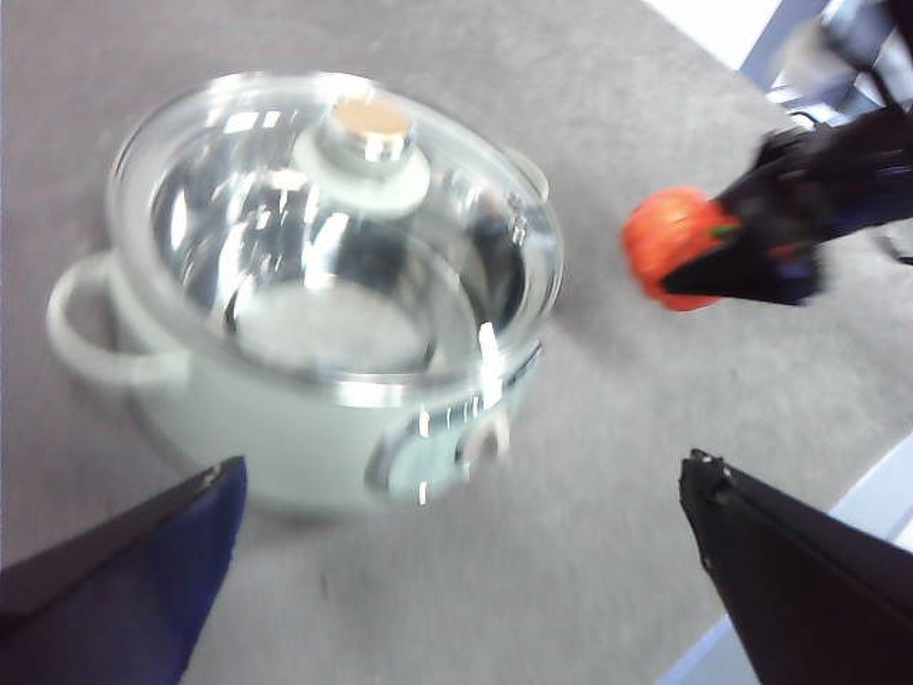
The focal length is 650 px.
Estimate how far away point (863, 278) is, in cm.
72.9
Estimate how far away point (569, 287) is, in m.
0.585
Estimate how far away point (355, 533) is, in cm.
39.4
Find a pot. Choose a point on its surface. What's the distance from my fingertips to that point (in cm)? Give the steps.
Where the fingertips would meet: pixel (466, 474), depth ≈ 13.3 cm
Pot: pixel (307, 387), depth ≈ 28.6 cm
Forward = object depth − fingertip depth = 28.6 − 13.3 = 15.3 cm
Right of the fingertips ≈ -7.0 cm
Down from the fingertips ≈ -0.7 cm
Distance = √(forward² + right² + down²) = √(15.3² + (-7.0)² + (-0.7)²) = 16.8 cm
